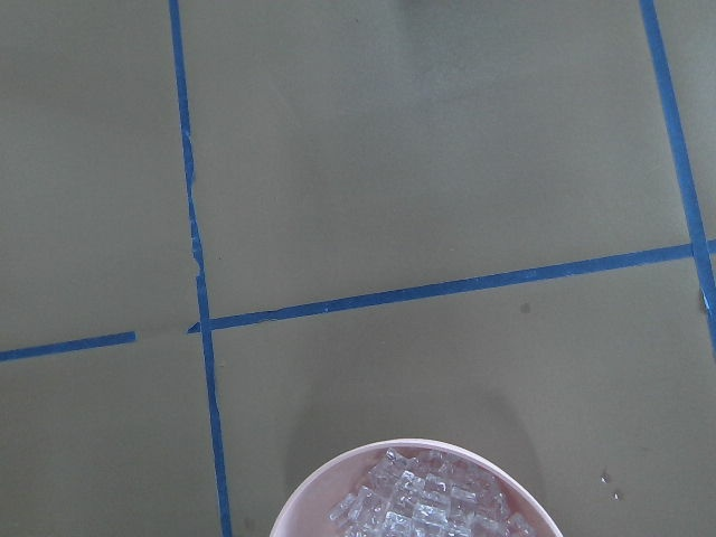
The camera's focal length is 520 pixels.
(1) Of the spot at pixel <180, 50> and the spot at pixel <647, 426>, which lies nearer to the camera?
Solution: spot at pixel <647, 426>
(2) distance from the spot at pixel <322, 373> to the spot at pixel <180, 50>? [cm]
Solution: 33.4
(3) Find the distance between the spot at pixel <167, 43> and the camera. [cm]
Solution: 50.0
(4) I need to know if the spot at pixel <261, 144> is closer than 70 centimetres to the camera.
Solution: Yes
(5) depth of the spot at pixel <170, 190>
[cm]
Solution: 48.7
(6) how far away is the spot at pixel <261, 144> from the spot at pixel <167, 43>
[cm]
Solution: 14.7
